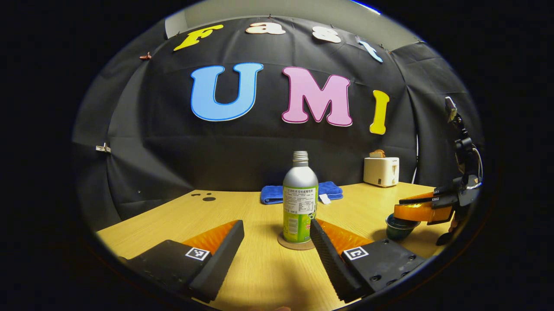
Farther one, the point at (361, 131) or the point at (286, 105)?

the point at (361, 131)

From where this photo was taken, how far away is the point at (298, 230)?

7.6 inches

Which object has the greater depth, the point at (313, 101) or the point at (341, 177)?

the point at (341, 177)

